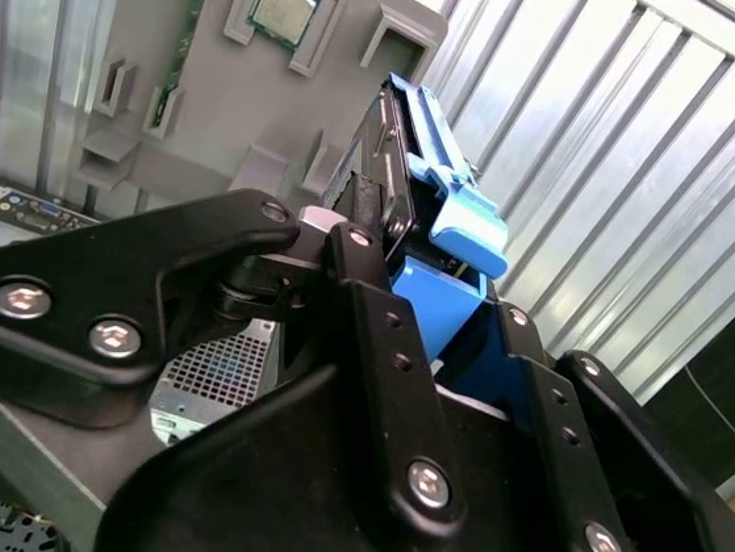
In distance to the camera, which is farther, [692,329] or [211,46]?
[692,329]

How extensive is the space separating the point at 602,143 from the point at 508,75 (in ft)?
0.312

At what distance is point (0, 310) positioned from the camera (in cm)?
6.2

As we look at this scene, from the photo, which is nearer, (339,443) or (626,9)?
(339,443)

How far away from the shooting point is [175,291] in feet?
0.281

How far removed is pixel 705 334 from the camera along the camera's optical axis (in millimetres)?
500

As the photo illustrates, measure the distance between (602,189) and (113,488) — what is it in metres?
0.432

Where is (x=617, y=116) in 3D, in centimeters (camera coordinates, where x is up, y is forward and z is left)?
(12.1, 38.9, -18.9)

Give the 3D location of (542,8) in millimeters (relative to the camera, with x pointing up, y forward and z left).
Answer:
(183, 350, -120)

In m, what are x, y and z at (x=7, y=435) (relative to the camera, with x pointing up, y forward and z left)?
(-0.020, 0.064, 0.045)

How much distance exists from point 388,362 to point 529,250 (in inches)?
15.63

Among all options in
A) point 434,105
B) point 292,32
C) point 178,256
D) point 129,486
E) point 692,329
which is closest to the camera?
point 129,486

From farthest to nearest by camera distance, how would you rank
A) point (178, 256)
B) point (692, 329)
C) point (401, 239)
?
point (692, 329), point (401, 239), point (178, 256)

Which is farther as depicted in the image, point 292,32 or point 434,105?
point 292,32

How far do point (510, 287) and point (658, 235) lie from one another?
13.1cm

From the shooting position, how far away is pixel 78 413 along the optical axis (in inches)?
2.56

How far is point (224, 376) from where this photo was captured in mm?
368

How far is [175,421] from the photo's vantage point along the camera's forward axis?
1.044ft

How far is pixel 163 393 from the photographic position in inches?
12.91

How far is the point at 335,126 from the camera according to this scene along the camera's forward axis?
0.386 m

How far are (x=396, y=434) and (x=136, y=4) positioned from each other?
377 millimetres

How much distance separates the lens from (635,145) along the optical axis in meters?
0.400

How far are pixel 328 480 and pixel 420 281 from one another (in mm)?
65
